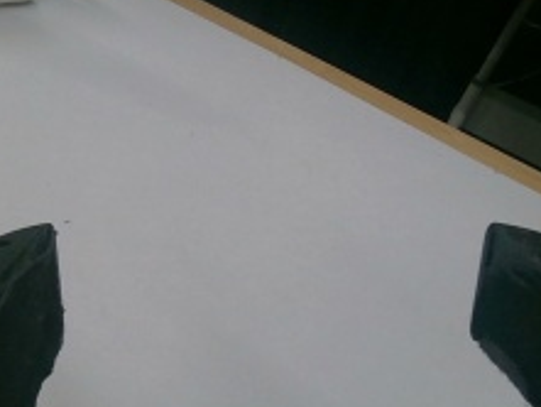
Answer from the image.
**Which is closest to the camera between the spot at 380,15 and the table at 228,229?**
Between the spot at 380,15 and the table at 228,229, the one more in the foreground is the table at 228,229.

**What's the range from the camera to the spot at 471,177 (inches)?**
From the lens, the spot at 471,177 is about 15.4 in away.

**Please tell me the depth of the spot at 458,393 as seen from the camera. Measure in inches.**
Measured from the camera, the spot at 458,393 is 8.8 in away.

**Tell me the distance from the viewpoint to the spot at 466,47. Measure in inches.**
Looking through the camera, the spot at 466,47 is about 64.7 in away.

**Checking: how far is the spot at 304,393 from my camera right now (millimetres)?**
The estimated depth of the spot at 304,393 from the camera is 197 mm.

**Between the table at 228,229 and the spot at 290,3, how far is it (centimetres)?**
The actual distance between the spot at 290,3 and the table at 228,229 is close to 141.0 cm.

